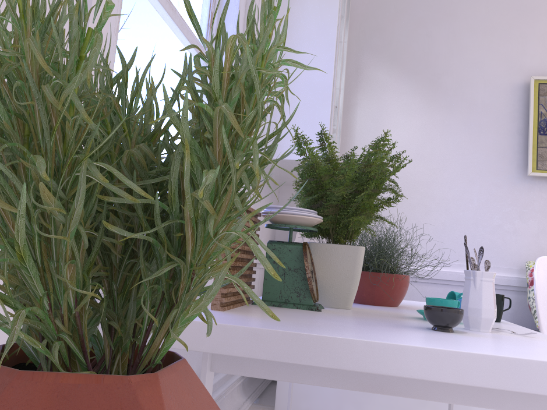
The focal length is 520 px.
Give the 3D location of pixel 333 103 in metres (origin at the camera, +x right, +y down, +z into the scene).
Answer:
(0.29, -0.50, 2.53)

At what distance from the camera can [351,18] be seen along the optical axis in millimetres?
3547

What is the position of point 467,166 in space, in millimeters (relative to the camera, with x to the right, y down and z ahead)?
(1232, -243, 3292)

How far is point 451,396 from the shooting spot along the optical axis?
872 millimetres

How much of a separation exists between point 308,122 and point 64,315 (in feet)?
7.73

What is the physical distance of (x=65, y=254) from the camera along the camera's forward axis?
0.22 m

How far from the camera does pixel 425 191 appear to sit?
3316 mm

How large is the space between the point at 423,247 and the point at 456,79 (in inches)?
44.0

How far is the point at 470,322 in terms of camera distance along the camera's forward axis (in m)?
1.13

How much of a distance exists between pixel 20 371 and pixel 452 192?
3.32m

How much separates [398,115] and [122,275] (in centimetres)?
332

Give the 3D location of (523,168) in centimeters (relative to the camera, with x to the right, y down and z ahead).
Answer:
(156, -23, 324)

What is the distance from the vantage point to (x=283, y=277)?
1.31 m

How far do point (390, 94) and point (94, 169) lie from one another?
3412mm

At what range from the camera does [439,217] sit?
328 cm

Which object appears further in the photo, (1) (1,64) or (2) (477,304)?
(2) (477,304)

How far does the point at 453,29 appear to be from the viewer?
3417 millimetres

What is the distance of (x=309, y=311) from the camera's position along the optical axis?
1234 mm

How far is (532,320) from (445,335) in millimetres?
2500

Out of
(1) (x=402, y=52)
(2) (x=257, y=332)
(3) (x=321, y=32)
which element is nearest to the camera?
(2) (x=257, y=332)

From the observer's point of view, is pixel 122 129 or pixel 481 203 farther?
pixel 481 203

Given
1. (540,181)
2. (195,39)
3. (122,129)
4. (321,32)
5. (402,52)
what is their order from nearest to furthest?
(122,129) < (195,39) < (321,32) < (540,181) < (402,52)

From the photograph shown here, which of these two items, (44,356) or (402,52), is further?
(402,52)
